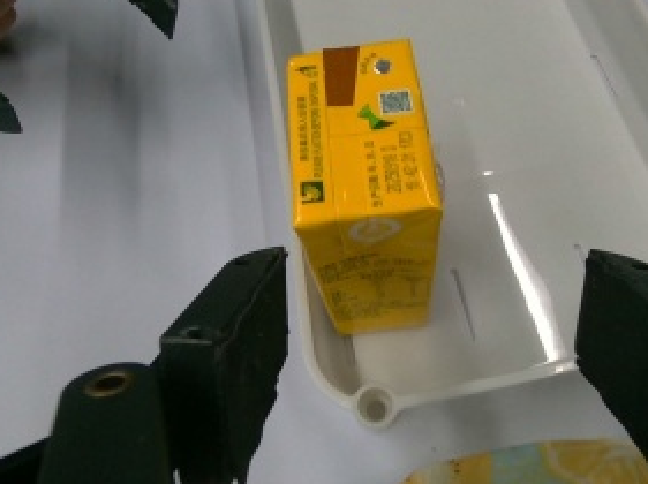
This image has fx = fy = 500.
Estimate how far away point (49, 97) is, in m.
0.29
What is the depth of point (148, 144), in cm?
27.7
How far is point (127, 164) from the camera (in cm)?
27.1
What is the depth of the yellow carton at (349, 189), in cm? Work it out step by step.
True size ≈ 3.7 cm
Edge pixels: (297, 196), (434, 180)
Size in the image = √((434 - 297)² + (196 - 180)²) = 138 px
Distance = focal length · true size / size in the image = 500 · 3.7 / 138 = 13.4 cm
